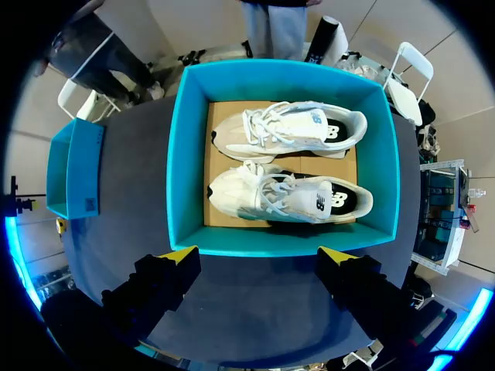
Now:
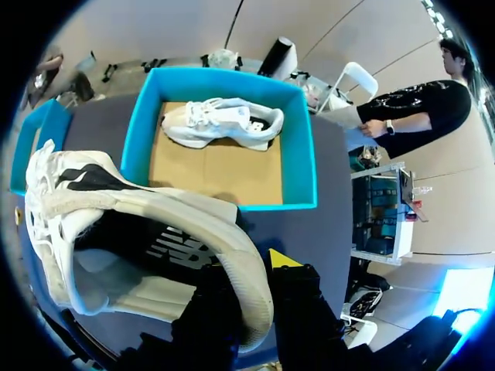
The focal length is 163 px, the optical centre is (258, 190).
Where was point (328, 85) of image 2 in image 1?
[380, 65]
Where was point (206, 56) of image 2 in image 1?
[247, 41]
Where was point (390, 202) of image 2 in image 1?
[447, 202]
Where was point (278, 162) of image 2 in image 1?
[354, 173]
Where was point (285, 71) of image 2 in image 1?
[337, 52]
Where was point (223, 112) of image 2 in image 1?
[293, 120]
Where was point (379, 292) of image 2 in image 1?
[421, 300]
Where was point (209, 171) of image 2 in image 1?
hidden
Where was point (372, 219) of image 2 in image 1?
[428, 220]
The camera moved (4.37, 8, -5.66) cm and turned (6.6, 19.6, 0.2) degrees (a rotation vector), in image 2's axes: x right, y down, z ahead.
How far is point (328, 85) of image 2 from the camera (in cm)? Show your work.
Same point in image 1: (380, 65)
Lens distortion: too large to triangulate
Depth by eye ≈ 167.4 cm
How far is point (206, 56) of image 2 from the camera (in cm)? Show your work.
Same point in image 1: (247, 41)
Lens distortion: too large to triangulate
Depth by eye ≈ 110.5 cm
